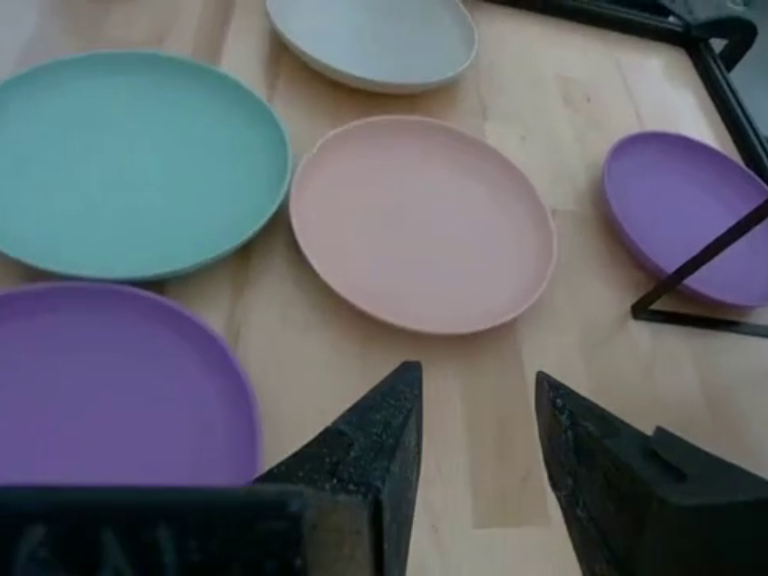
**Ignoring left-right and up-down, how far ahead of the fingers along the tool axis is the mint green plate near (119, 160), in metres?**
0.267

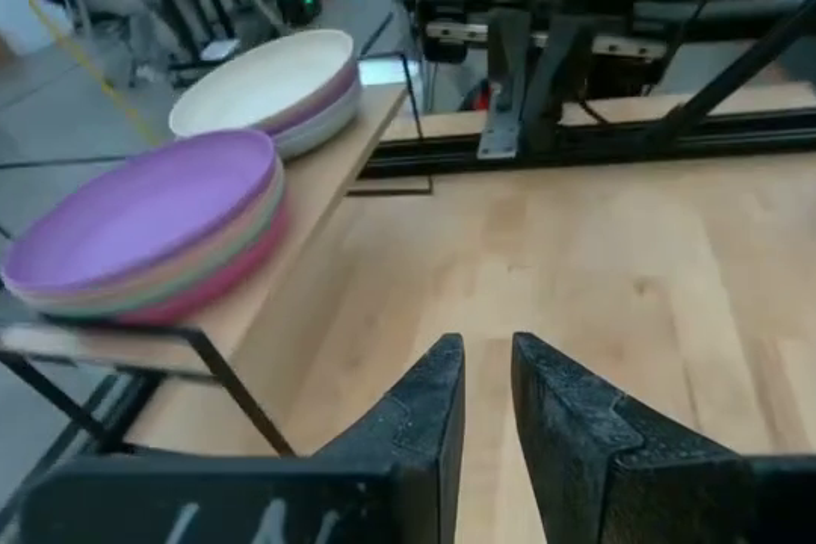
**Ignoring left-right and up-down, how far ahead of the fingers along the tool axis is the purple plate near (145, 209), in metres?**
0.271

